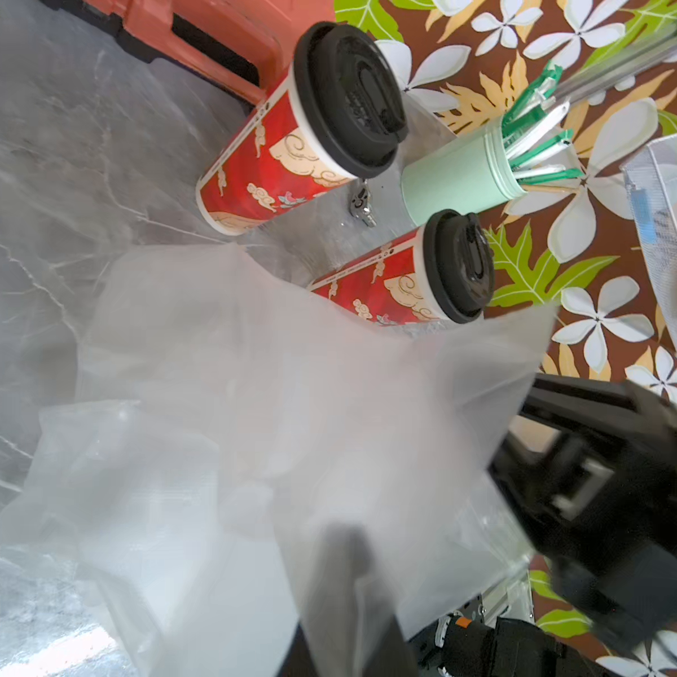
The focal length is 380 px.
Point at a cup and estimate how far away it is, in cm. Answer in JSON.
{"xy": [324, 132], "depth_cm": 22.1}
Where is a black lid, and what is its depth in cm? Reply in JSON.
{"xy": [347, 86], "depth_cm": 21.9}
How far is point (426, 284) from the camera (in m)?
0.294
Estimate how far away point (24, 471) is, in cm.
23.5
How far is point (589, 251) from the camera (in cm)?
66.7
